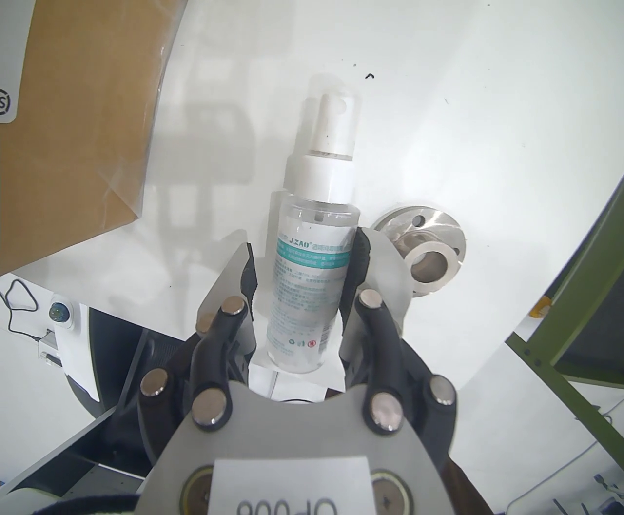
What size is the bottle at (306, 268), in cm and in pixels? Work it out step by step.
Physical size: about 13.9 cm
Endpoints: (283, 370), (347, 94)
Size in pixels = sqrt((347 - 283)^2 + (370 - 94)^2) = 283 px
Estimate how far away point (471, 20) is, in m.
0.097
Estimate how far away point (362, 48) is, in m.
0.106
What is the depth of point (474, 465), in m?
1.210
